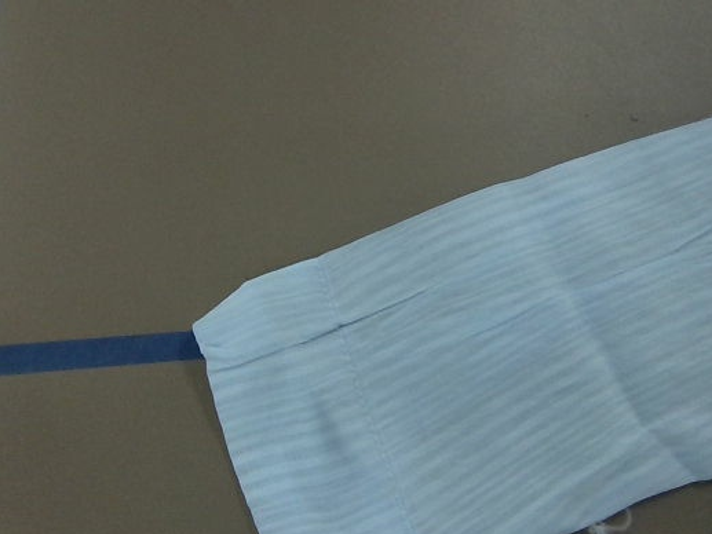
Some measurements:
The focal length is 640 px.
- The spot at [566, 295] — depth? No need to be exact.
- 240 millimetres
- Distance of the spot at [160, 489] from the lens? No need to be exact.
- 206 millimetres
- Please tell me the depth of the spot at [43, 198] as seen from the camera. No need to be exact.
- 227 millimetres
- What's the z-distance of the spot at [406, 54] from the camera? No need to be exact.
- 262 millimetres
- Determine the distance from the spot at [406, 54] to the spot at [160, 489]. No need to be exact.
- 188 millimetres
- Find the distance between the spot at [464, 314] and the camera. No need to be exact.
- 232 millimetres
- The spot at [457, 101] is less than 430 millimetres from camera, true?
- yes
